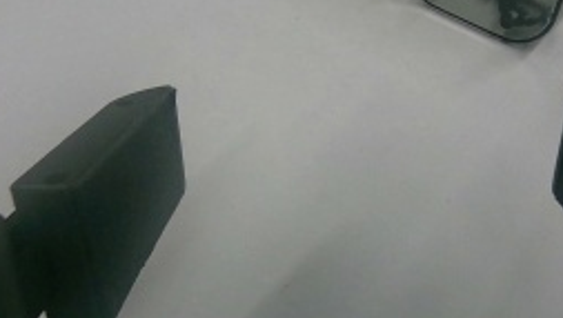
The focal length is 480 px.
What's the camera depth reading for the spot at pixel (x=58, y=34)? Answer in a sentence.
Measured from the camera, the spot at pixel (x=58, y=34) is 20.2 centimeters away.
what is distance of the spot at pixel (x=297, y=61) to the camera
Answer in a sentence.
The estimated depth of the spot at pixel (x=297, y=61) from the camera is 17.6 centimeters.
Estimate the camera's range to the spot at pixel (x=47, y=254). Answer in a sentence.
Measured from the camera, the spot at pixel (x=47, y=254) is 7.4 centimeters away.
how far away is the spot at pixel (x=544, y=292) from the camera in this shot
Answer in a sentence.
The spot at pixel (x=544, y=292) lies at roughly 11.4 centimeters from the camera.
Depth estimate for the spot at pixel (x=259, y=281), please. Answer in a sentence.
The depth of the spot at pixel (x=259, y=281) is 12.7 centimeters.
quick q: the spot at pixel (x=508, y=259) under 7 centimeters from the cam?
no
